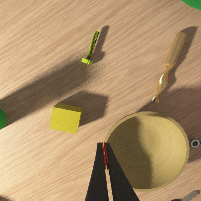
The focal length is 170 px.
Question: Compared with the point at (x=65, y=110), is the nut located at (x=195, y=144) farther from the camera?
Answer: Yep.

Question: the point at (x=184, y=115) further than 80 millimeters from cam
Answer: Yep.

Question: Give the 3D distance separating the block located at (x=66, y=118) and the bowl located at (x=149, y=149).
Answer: Somewhere around 107 millimeters.

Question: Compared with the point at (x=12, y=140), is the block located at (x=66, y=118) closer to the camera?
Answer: Yep.

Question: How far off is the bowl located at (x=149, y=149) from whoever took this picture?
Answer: 201 millimeters, roughly.

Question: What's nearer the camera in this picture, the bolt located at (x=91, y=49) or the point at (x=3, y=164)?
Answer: The bolt located at (x=91, y=49) sits closer.

